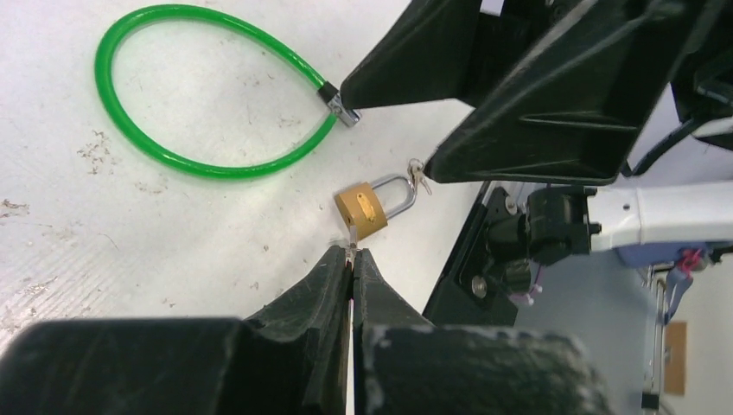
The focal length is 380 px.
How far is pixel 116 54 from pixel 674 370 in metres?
2.929

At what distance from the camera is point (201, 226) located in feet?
1.089

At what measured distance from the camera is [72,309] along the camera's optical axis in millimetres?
267

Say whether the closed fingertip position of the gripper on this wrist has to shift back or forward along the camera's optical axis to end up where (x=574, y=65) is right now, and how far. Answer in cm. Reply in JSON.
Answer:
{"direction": "back", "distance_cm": 2.5}

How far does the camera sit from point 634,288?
79.6 centimetres

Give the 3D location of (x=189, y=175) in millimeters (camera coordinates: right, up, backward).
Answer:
(-158, 34, -338)

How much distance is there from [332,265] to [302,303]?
3.0 cm

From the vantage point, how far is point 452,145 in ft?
0.425

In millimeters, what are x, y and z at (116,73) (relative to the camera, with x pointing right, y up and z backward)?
(-218, 121, -324)

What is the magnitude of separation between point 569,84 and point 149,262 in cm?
31.2

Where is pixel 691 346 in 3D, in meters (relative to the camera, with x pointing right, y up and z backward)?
(1.913, -0.783, -2.160)

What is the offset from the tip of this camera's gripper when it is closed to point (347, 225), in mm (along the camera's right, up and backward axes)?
(-13, 2, -268)

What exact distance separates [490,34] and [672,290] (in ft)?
2.789

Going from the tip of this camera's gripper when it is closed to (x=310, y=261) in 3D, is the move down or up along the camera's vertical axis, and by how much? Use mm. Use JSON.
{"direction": "down", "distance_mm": 34}

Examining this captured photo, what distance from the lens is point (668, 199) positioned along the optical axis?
0.390 m

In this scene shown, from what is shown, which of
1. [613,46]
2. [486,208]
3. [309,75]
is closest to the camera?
[613,46]

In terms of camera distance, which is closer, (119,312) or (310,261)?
(119,312)

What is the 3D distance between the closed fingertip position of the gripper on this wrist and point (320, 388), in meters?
0.082

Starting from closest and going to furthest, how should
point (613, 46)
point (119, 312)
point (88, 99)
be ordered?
point (613, 46), point (119, 312), point (88, 99)

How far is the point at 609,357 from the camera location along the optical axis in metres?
0.665

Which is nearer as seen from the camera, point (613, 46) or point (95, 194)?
point (613, 46)

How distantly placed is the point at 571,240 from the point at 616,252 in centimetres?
48.1

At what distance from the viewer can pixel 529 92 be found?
12.6 cm

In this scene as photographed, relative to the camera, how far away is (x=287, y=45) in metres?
0.438

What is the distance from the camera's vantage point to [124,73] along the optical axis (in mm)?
328

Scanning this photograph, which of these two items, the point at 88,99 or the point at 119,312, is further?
the point at 88,99

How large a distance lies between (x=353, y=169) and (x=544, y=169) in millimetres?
309
